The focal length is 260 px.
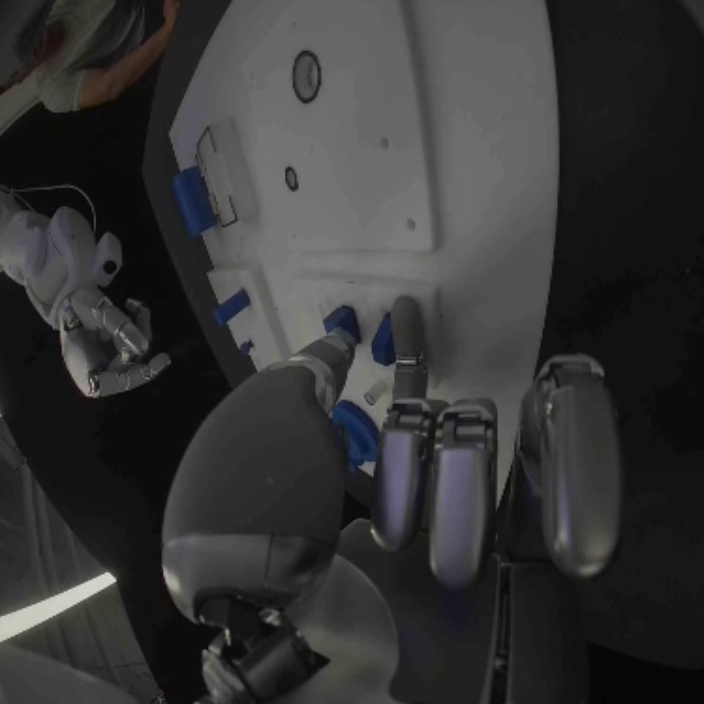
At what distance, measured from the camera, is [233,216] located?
186 mm

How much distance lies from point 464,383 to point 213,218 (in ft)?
0.922

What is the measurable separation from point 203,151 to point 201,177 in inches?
2.47

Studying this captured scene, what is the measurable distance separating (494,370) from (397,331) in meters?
0.054

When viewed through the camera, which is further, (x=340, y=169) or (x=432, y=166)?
(x=340, y=169)

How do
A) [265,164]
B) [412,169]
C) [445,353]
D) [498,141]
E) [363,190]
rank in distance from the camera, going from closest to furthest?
[498,141] → [412,169] → [363,190] → [445,353] → [265,164]

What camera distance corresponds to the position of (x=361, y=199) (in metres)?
0.118

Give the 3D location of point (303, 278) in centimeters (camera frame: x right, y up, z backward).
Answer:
(-3.6, 4.4, -18.4)

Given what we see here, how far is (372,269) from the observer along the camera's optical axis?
14.6 centimetres

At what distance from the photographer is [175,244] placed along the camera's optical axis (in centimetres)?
46.6

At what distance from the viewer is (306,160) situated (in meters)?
0.128

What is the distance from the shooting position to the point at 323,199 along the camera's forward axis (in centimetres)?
13.4

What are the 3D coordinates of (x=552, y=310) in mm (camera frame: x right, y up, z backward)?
(88, 16, -90)

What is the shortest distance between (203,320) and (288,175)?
53.2 centimetres

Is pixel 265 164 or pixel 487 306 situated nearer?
pixel 487 306

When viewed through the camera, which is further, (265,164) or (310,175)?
(265,164)

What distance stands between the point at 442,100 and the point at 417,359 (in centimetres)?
9.5

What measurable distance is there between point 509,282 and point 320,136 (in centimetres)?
10.8

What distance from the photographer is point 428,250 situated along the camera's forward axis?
4.24 inches

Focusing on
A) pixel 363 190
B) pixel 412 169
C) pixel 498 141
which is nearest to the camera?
pixel 498 141

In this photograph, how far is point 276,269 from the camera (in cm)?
21.9

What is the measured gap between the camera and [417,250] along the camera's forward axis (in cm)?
11.1

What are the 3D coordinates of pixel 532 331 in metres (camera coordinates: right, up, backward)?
(0.080, 0.009, -0.096)
